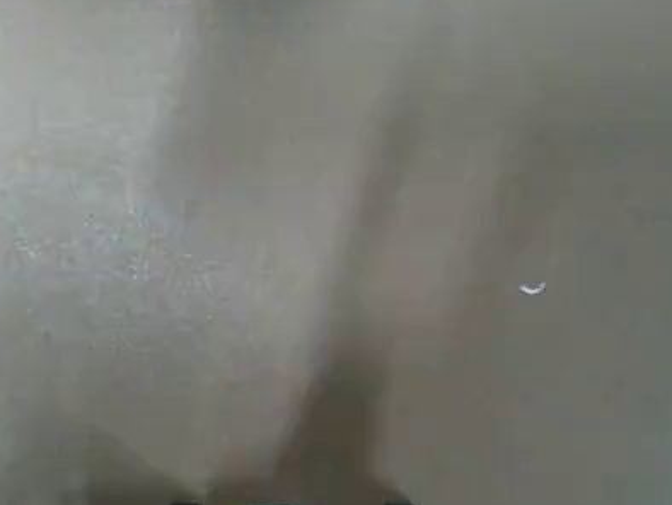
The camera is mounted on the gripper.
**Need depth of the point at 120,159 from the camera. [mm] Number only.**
141

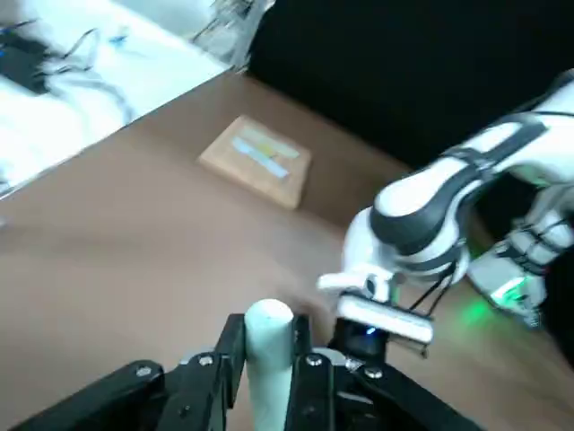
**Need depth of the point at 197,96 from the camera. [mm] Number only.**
1001

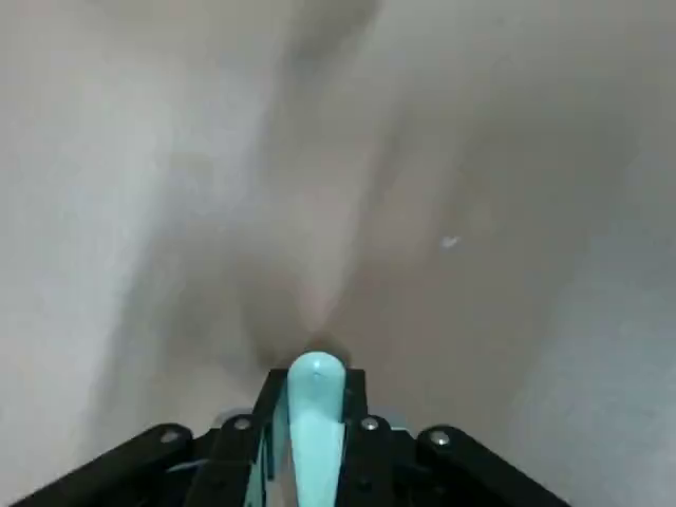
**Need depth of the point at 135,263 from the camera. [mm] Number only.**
153

